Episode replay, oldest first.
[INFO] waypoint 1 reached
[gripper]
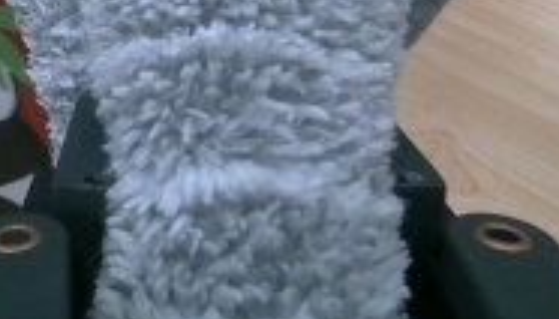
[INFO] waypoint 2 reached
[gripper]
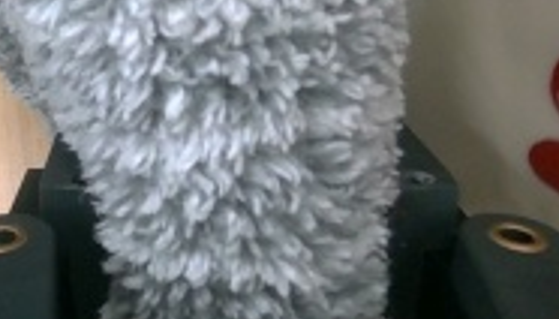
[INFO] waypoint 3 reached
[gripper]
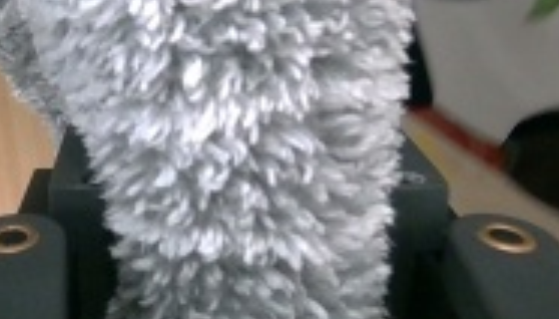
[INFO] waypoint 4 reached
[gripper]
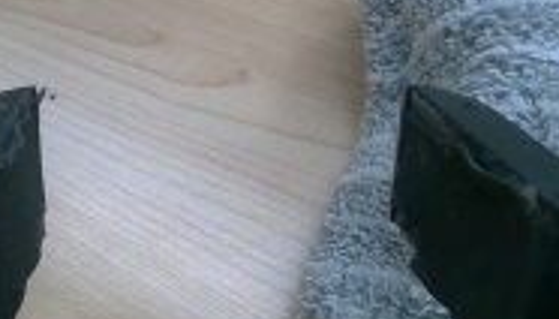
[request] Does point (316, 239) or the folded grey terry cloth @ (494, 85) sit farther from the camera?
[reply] My answer is point (316, 239).
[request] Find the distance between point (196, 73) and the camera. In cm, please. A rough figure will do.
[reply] Its depth is about 22 cm.
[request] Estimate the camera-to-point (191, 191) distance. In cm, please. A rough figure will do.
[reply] Depth: 20 cm.
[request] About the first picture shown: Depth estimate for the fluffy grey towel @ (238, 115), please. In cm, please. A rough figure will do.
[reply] The camera is 7 cm from the fluffy grey towel @ (238, 115).
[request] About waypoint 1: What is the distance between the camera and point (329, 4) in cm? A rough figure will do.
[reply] 7 cm or so.
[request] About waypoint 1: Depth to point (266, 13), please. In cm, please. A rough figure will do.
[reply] It's about 7 cm away.
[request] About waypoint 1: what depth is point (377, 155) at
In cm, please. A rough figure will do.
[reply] The depth is 7 cm.
